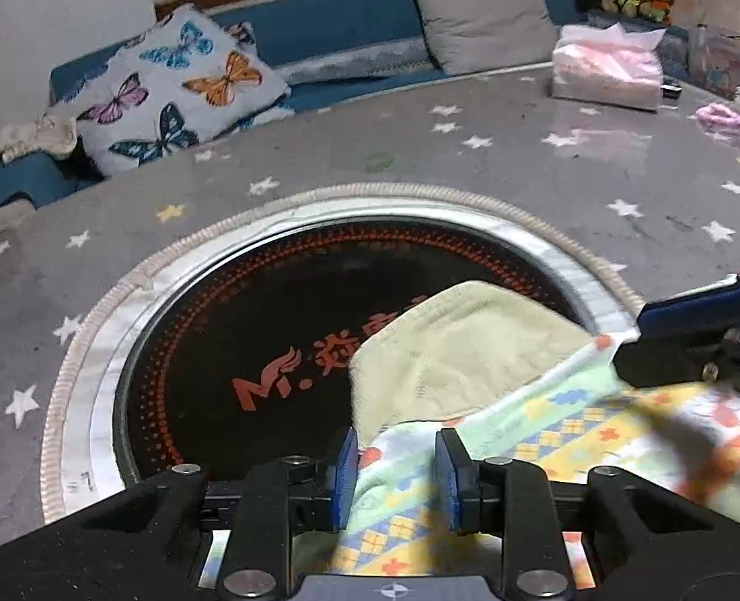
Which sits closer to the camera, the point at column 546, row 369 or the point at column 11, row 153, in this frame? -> Closer: the point at column 546, row 369
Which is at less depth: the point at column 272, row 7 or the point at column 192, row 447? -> Looks like the point at column 192, row 447.
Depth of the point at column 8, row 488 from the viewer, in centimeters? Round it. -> The depth is 18 cm.
